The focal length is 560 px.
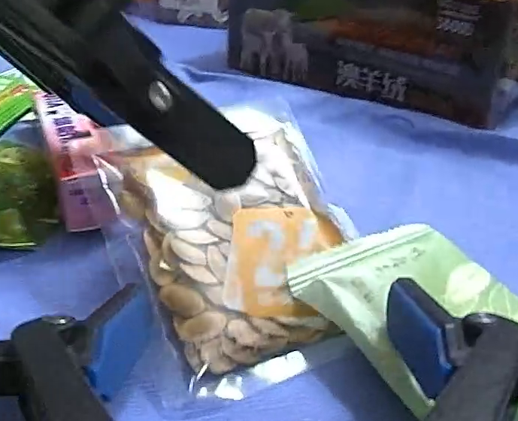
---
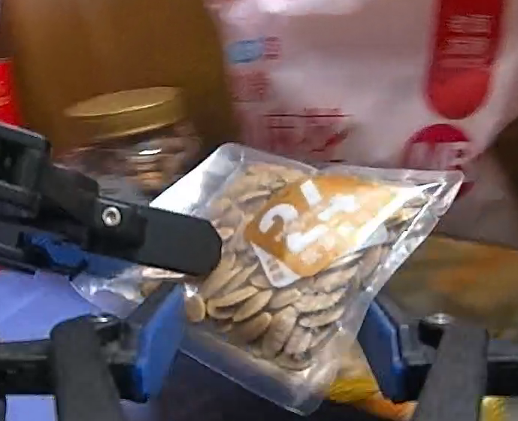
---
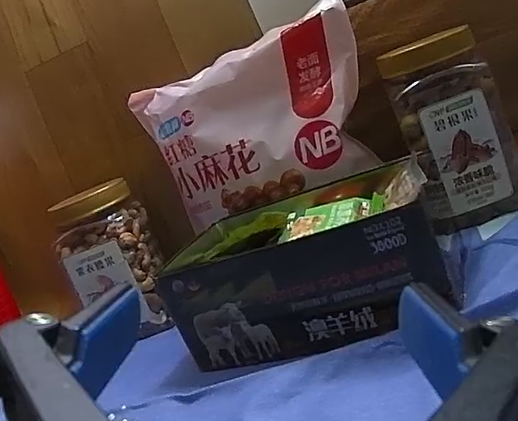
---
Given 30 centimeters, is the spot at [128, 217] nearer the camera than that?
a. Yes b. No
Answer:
b
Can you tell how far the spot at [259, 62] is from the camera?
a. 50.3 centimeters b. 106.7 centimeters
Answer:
a
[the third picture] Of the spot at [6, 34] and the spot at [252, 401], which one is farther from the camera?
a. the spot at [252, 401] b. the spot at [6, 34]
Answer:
b
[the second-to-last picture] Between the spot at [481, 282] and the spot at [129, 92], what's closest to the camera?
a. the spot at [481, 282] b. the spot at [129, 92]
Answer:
a
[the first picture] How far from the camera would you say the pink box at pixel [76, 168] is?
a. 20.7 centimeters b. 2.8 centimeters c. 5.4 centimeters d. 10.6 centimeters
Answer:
a
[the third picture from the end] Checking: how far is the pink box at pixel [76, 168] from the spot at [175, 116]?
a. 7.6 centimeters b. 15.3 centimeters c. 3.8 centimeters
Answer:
a
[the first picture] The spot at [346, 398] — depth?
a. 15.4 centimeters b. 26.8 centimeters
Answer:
a
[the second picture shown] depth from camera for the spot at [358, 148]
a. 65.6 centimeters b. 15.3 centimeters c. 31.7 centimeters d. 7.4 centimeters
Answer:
c
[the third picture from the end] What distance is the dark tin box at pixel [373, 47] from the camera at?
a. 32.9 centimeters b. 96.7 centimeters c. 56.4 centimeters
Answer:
a
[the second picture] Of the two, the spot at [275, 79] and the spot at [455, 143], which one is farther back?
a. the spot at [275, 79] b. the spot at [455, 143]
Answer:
a
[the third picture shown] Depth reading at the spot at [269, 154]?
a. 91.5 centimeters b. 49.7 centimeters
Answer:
b
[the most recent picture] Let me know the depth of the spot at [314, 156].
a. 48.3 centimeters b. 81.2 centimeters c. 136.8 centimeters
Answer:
a
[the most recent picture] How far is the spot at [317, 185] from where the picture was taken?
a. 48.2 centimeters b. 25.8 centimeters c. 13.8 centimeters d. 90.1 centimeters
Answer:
a
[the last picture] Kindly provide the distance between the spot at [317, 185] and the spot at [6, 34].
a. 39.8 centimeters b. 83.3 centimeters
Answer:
a
